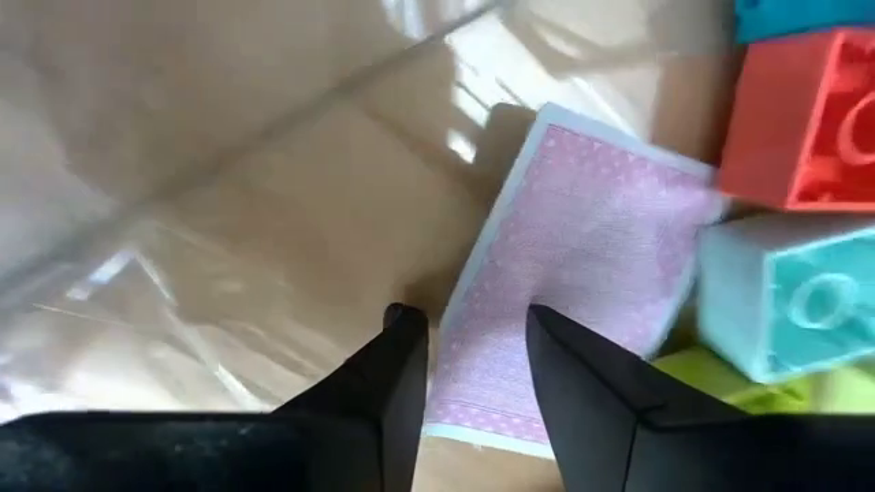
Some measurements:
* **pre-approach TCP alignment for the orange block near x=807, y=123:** 0.057 metres to the right and 0.050 metres up
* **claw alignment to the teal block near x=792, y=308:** 0.069 metres to the right and 0.009 metres up
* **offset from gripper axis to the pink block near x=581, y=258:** 0.025 metres to the right and 0.016 metres up
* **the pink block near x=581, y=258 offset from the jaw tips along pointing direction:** 0.005 metres
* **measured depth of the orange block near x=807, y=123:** 0.080 metres
